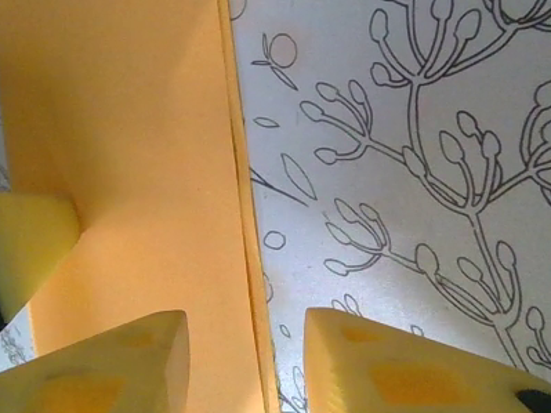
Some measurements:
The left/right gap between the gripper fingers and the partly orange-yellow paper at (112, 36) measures 3.5 cm left.
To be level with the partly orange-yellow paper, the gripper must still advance 7.1 cm.
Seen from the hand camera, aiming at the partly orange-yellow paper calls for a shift up.
